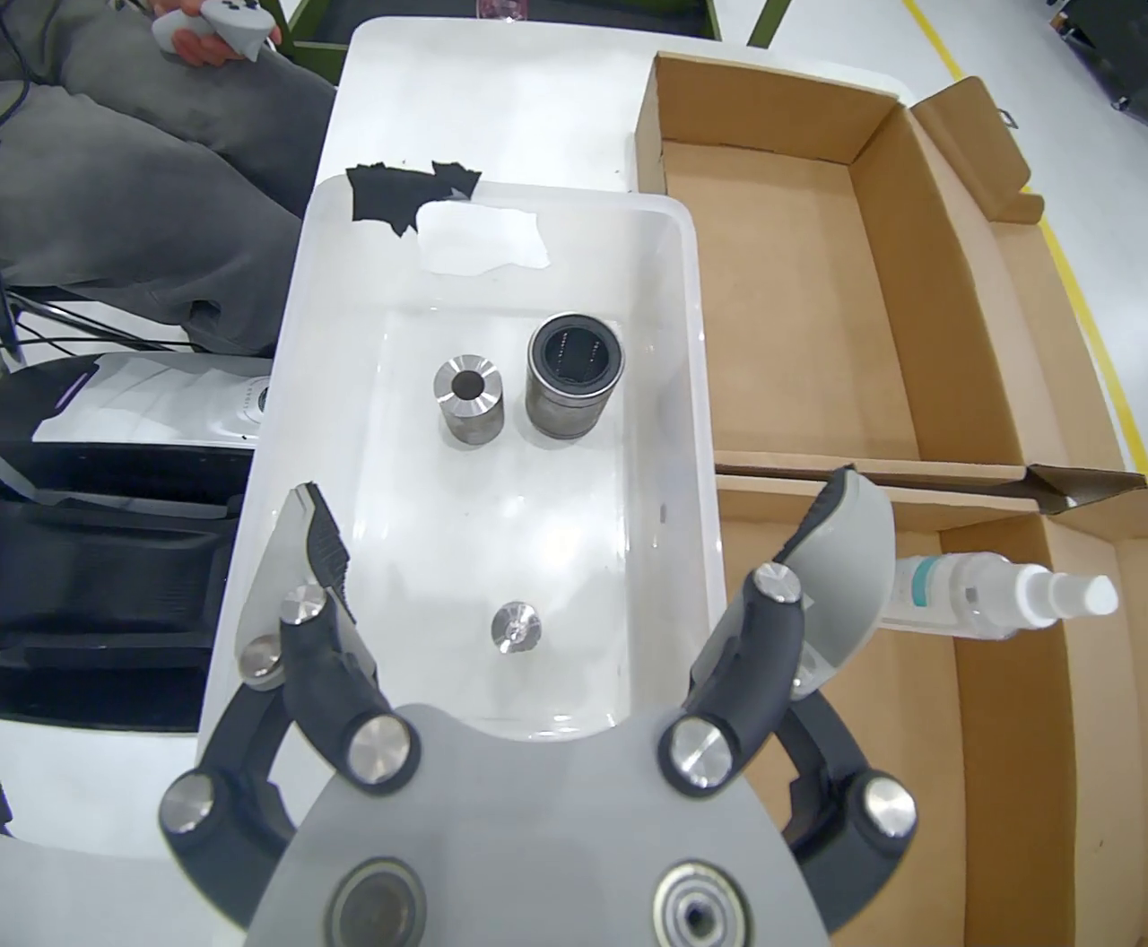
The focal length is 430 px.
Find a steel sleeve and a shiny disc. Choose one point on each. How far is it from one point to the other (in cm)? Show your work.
Steel sleeve: pixel (574, 357), depth ≈ 25.0 cm
Shiny disc: pixel (515, 623), depth ≈ 20.9 cm
Gap in the image plane ≈ 14.3 cm
Depth gap = 25.0 − 20.9 = 4.1 cm
Distance = √(gap in the image plane² + depth gap²) = √(14.3² + 4.1²) = 14.9 cm
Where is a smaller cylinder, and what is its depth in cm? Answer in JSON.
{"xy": [470, 395], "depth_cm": 24.9}
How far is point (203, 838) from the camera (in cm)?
5.7
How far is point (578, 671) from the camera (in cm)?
25.1
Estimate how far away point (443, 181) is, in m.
0.214
